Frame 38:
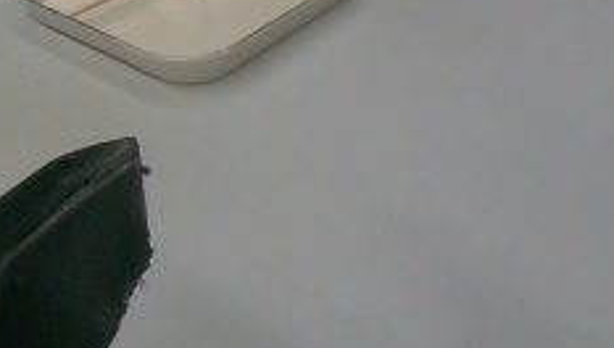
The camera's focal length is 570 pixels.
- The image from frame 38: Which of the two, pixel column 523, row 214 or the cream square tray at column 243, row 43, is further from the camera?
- the cream square tray at column 243, row 43
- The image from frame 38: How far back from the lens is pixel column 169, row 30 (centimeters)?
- 31.5 cm
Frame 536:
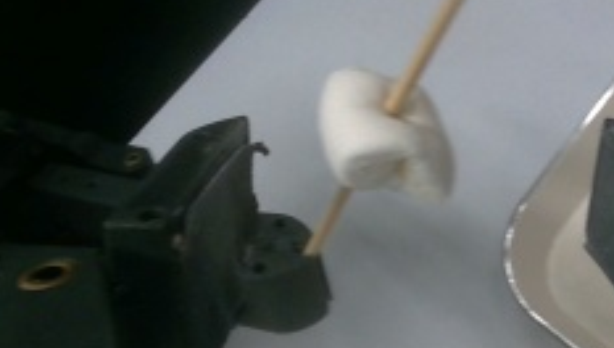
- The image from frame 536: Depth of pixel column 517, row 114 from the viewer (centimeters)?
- 23.2 cm
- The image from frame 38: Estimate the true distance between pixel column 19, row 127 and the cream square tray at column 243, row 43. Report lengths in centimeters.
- 10.4 cm
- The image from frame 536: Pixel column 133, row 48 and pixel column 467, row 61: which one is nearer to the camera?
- pixel column 467, row 61
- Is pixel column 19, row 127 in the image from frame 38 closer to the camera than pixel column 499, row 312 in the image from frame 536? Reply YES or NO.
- NO
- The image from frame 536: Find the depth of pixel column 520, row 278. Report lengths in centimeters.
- 17.7 cm
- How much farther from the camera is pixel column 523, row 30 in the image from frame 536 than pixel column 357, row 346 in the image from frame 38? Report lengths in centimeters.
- 7.4 cm
